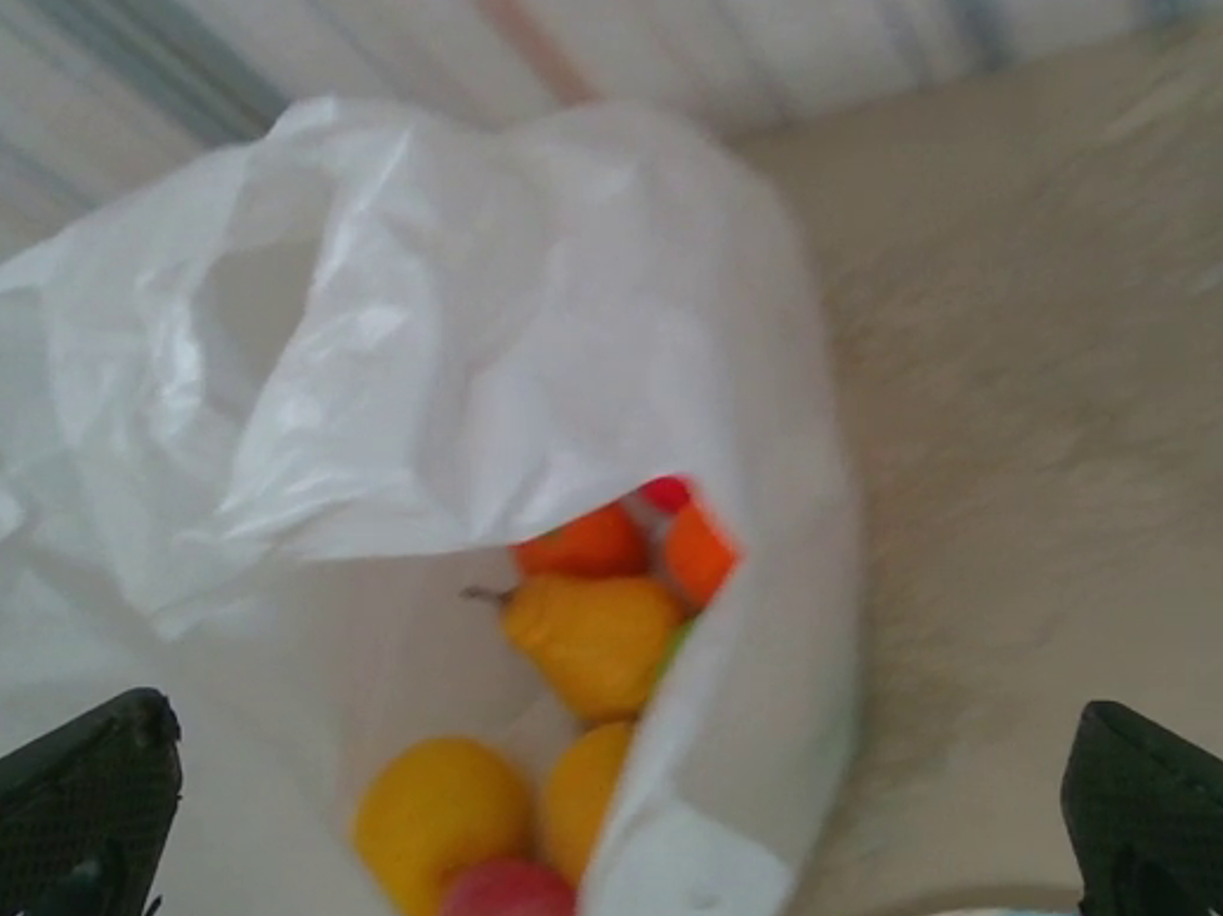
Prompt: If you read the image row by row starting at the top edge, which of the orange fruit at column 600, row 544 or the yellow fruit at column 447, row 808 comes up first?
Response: the orange fruit

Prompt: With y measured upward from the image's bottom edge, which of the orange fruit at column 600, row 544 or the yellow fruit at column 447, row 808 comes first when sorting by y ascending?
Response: the yellow fruit

